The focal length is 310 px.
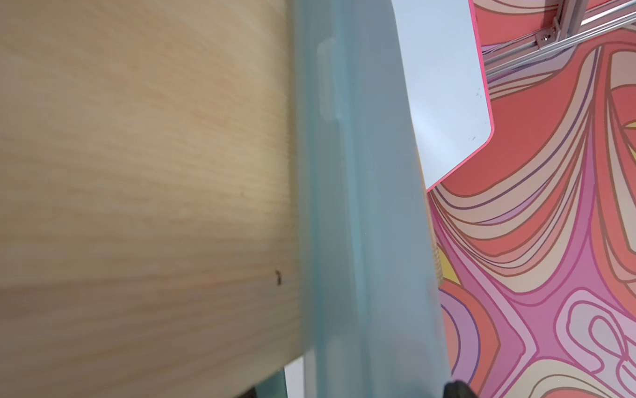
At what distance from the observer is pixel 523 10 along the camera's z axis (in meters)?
0.51

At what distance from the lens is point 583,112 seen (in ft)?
1.66

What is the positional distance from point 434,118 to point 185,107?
0.45 m

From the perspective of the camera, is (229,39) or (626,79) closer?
(229,39)

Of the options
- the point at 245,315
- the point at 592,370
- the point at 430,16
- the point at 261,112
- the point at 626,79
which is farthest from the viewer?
the point at 626,79

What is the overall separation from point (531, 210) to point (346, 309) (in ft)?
1.91

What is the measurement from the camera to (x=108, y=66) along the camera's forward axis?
0.06 metres

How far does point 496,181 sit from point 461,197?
0.07m

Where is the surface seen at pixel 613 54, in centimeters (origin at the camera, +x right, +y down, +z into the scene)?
(50.8, -23.3, 49.9)

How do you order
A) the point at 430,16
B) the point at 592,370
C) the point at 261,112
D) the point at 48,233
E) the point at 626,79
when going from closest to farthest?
the point at 48,233 < the point at 261,112 < the point at 430,16 < the point at 592,370 < the point at 626,79

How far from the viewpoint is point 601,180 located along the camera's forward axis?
0.47m

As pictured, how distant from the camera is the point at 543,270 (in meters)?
0.49

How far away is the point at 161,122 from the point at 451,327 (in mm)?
618

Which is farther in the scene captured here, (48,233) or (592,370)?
(592,370)

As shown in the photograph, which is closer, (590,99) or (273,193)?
(273,193)

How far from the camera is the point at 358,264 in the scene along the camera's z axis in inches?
2.97

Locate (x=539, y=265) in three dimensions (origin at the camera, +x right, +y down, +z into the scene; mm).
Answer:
(385, 108, 497)

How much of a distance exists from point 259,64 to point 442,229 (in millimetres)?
579

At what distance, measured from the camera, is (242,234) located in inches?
2.69

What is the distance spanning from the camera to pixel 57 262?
42mm

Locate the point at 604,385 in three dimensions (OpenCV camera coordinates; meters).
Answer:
(0.446, 0.271, 0.422)

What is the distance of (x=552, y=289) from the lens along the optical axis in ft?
1.57

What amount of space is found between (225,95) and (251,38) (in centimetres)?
2.4
